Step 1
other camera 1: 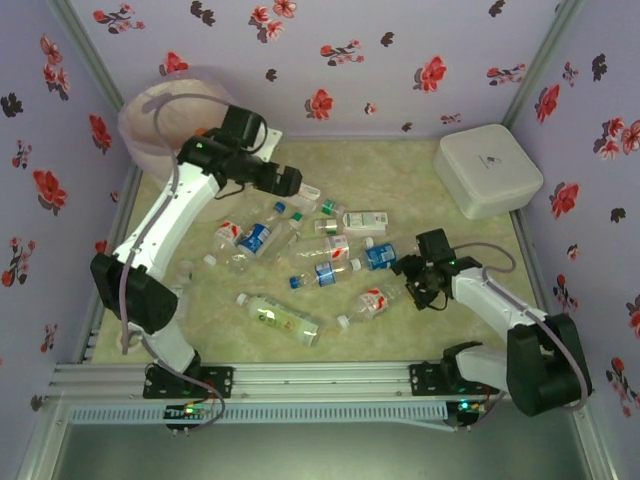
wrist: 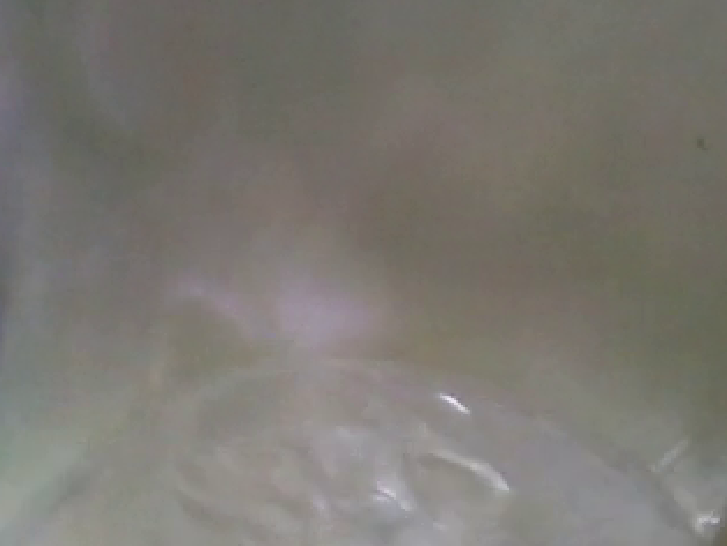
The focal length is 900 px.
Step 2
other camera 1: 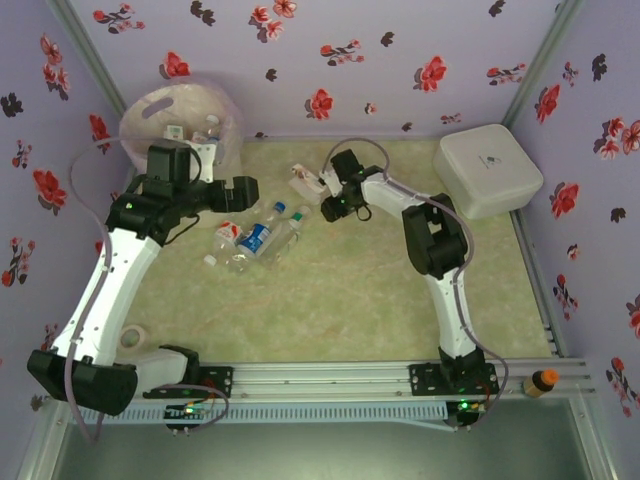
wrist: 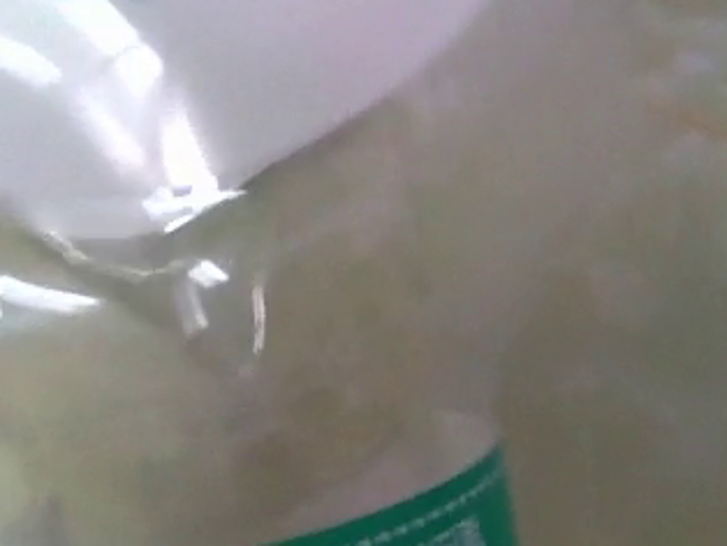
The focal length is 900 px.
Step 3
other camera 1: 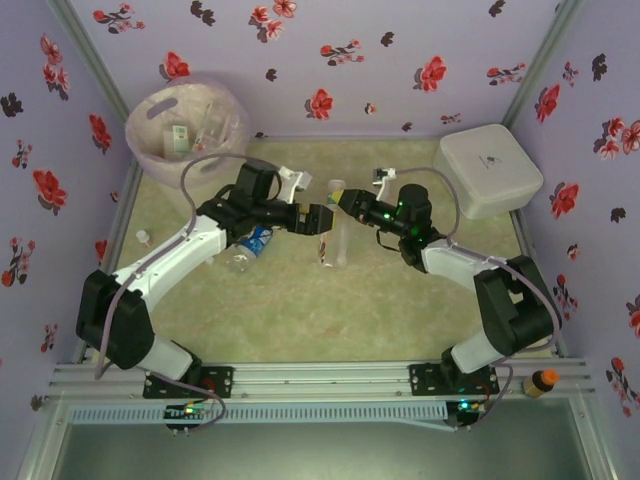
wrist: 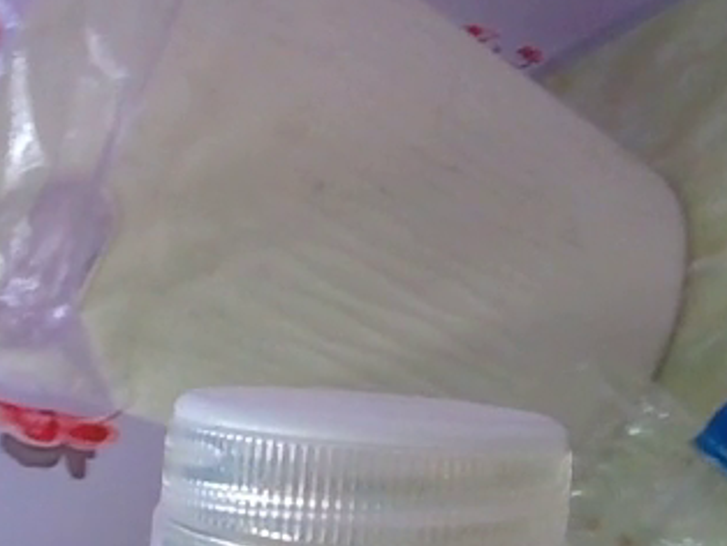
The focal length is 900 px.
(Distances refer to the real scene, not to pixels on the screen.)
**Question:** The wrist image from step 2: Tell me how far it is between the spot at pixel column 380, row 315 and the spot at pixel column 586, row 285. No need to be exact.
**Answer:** 1 in

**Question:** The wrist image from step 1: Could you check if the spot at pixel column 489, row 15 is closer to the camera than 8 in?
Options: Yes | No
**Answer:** Yes

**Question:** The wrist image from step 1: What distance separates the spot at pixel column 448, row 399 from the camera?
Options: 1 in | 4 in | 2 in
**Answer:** 4 in

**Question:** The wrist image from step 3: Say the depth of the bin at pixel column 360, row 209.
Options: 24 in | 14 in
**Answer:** 14 in

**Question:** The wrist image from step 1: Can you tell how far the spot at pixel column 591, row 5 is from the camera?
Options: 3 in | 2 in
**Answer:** 3 in

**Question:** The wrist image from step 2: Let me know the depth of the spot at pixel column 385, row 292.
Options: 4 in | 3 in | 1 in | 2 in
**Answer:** 4 in

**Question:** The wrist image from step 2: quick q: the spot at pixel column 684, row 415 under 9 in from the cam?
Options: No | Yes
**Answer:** Yes

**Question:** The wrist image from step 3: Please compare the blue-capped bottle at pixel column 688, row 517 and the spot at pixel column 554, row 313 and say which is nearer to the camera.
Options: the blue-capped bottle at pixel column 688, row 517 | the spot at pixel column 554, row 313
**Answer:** the blue-capped bottle at pixel column 688, row 517

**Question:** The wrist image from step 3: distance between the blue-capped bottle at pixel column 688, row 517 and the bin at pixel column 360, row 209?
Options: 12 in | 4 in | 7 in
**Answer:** 7 in

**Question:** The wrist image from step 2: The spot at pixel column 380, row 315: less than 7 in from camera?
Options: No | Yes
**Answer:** Yes

